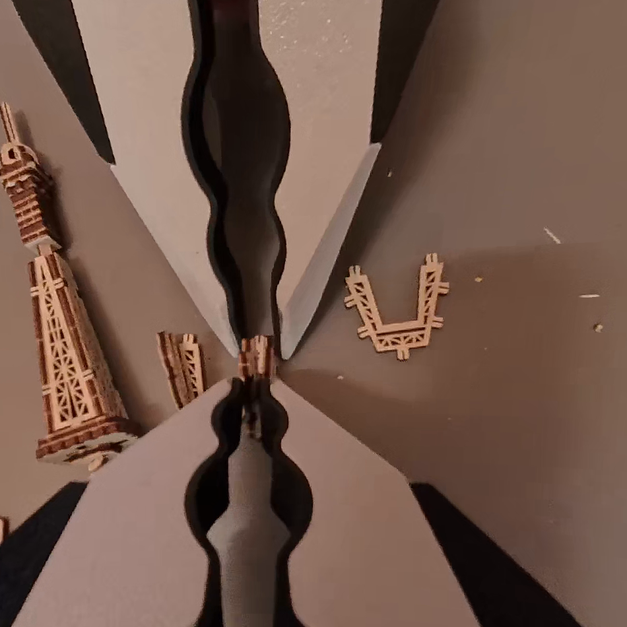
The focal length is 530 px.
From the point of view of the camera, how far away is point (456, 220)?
0.603 ft

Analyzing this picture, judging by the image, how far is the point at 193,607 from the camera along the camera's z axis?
0.064m

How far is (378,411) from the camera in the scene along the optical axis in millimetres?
167

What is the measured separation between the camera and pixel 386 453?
0.533 feet

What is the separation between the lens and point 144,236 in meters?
0.186

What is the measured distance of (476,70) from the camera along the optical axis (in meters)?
0.198

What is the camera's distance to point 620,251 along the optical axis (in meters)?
0.179

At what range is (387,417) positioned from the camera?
6.54 inches

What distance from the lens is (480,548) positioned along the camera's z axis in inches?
3.19
